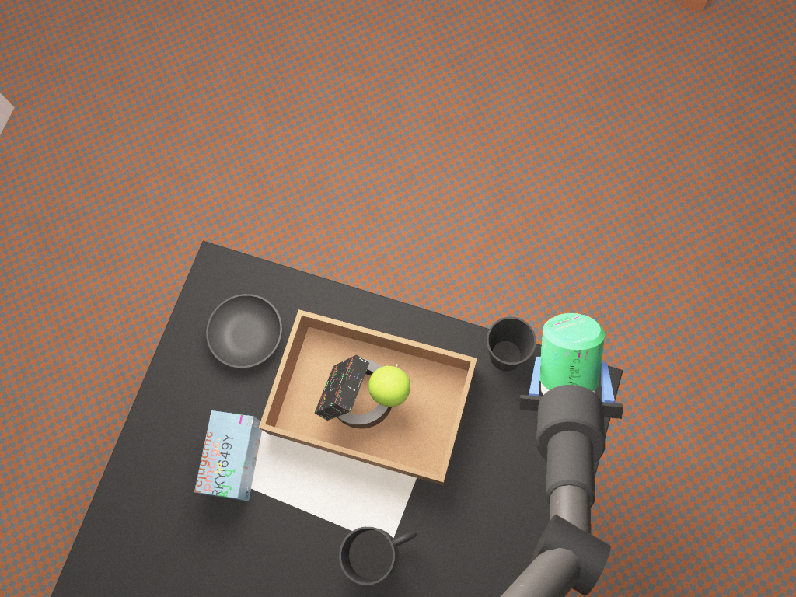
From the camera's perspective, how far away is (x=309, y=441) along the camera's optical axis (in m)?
1.266

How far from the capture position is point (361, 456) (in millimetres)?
1255

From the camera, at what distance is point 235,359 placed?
137.5cm

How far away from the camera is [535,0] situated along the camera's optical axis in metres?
2.275

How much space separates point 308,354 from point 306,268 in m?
0.722

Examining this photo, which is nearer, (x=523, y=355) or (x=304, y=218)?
(x=523, y=355)

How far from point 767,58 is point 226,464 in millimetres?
1805

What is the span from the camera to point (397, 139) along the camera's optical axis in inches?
85.44

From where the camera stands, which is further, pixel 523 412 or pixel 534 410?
pixel 523 412

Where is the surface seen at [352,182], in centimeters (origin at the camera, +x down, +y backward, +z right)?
(-30.5, -214.0, -12.0)

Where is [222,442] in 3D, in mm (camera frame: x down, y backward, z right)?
(225, -1269, -273)

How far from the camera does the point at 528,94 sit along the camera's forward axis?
2191 millimetres

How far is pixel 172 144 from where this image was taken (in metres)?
2.198

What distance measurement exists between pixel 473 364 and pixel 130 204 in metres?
1.248

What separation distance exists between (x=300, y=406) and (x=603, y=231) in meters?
1.048

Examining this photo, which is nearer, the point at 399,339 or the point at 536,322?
the point at 399,339

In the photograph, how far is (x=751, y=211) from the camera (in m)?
2.064
